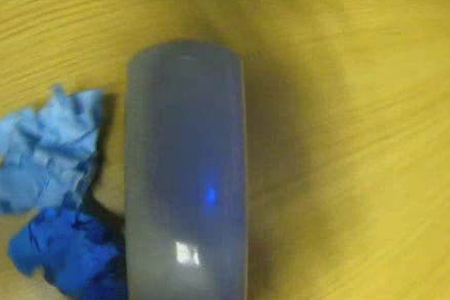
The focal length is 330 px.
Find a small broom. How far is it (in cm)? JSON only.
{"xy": [186, 202], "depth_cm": 8.5}
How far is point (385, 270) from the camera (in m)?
0.167
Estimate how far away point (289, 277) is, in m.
0.154
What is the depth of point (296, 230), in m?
0.153
